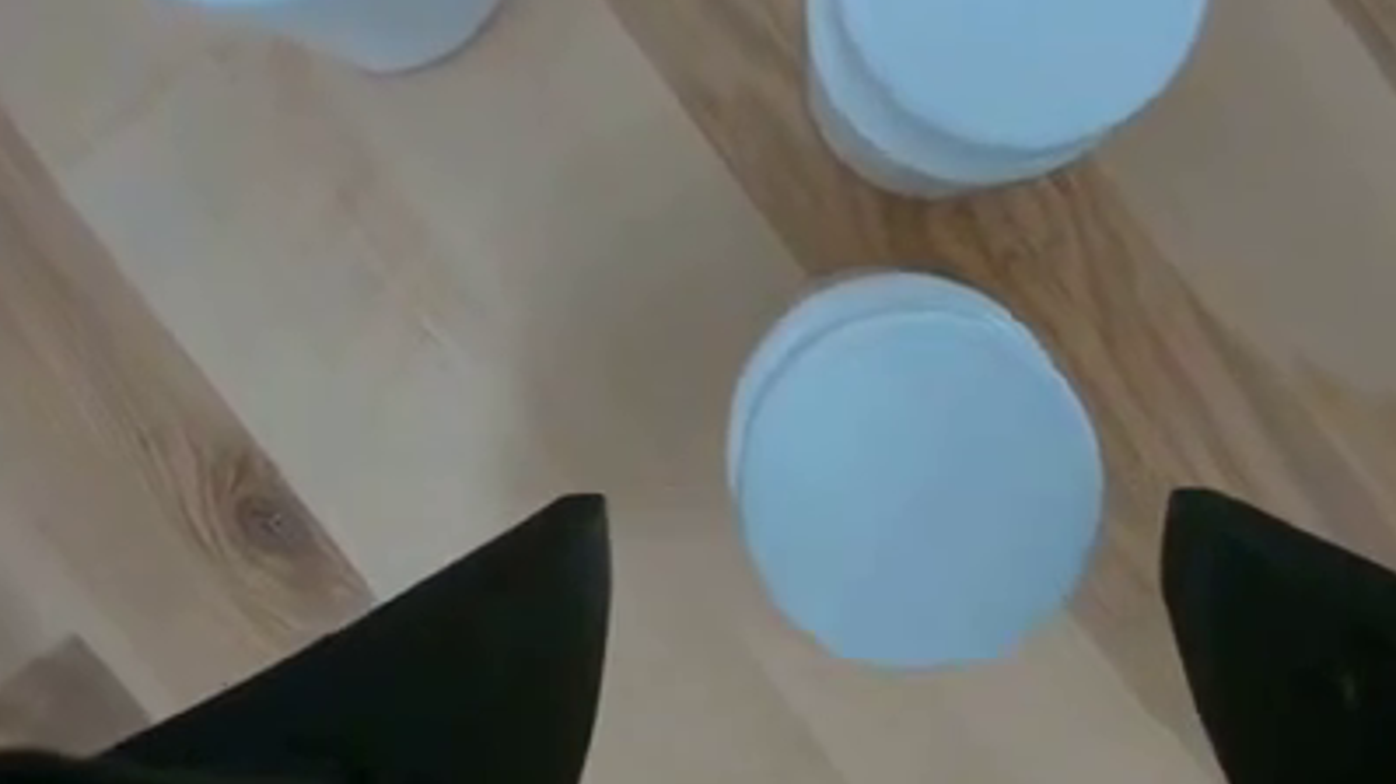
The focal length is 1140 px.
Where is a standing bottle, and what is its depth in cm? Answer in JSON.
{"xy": [914, 477], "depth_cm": 10.8}
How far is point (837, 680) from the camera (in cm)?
18.3
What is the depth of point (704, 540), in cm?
18.1
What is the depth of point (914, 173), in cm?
14.2
